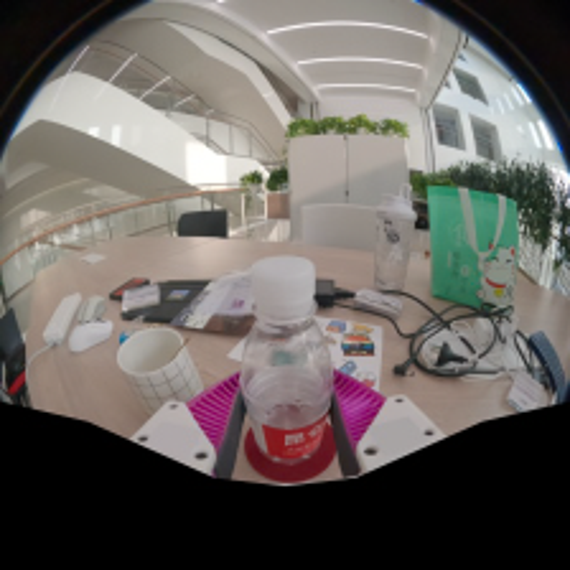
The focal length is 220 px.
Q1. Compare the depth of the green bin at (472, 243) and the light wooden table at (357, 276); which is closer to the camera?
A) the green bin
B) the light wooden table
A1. A) the green bin

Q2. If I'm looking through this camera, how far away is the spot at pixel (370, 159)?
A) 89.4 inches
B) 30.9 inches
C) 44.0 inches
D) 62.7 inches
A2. A) 89.4 inches

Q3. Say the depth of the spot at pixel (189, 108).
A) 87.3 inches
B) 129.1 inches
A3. B) 129.1 inches

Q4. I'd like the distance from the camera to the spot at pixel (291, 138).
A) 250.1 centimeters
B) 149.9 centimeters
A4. A) 250.1 centimeters

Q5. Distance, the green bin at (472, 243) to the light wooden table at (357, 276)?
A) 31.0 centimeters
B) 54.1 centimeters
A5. A) 31.0 centimeters

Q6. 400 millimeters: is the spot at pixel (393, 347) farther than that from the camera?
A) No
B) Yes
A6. A) No

